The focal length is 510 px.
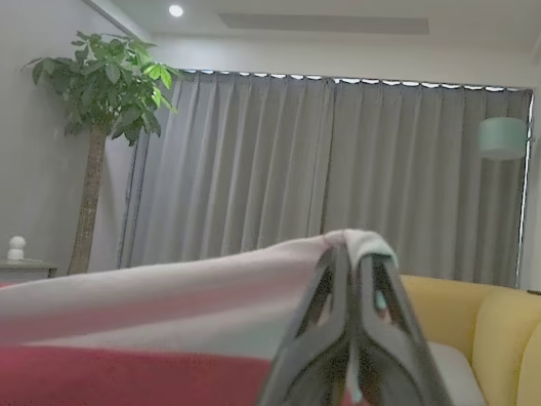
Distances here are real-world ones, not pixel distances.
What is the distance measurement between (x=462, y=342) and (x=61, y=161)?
273.8 centimetres

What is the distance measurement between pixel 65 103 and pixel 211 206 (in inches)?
46.73

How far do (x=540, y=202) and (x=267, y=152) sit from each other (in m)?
1.985

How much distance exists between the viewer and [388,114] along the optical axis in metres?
3.670

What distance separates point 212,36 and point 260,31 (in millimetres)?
442

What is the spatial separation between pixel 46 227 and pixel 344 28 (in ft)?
7.877

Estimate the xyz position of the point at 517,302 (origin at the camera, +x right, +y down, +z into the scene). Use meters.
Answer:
(0.837, 0.340, 1.605)

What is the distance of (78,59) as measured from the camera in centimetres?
340.0

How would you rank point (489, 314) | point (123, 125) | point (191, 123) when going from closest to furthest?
point (489, 314) → point (123, 125) → point (191, 123)

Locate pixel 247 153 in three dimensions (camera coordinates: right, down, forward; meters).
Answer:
(-0.166, -0.378, 3.941)

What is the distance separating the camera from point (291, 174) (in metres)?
3.801

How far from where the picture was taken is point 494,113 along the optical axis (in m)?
3.442

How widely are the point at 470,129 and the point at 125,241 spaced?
107.98 inches

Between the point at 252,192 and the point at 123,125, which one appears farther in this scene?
the point at 252,192

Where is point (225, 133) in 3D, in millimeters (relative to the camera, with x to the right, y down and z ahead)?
(-332, -532, 4022)

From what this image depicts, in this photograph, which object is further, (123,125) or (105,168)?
(105,168)

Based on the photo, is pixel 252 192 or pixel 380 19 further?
pixel 252 192

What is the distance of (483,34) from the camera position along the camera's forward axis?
3.294 meters

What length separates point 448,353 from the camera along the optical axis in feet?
7.322

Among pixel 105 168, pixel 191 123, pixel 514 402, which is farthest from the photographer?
pixel 191 123

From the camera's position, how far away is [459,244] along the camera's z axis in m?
3.371

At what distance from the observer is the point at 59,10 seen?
3.409 meters

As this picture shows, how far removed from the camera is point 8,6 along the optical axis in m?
3.055
